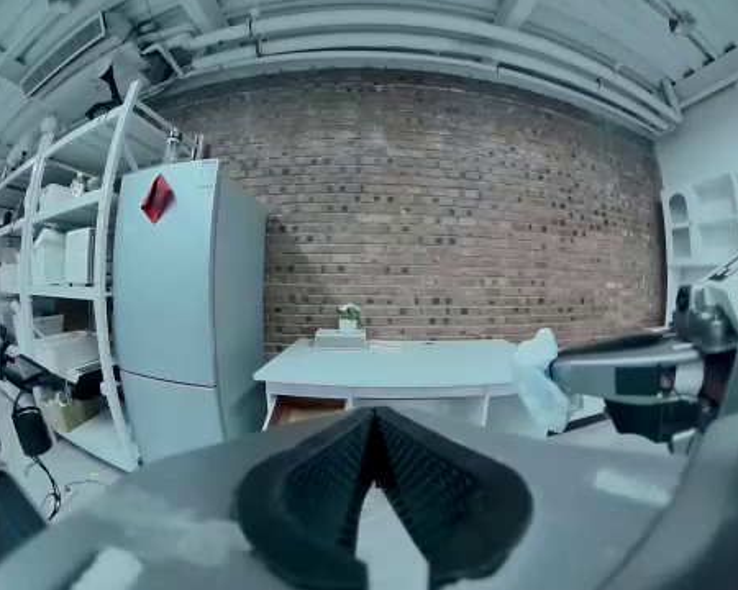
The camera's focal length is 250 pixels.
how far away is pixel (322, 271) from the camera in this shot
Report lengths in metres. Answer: 1.34 m
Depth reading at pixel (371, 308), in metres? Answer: 1.36 m
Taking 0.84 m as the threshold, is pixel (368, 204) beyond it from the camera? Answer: yes
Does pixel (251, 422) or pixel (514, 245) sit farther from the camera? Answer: pixel (514, 245)
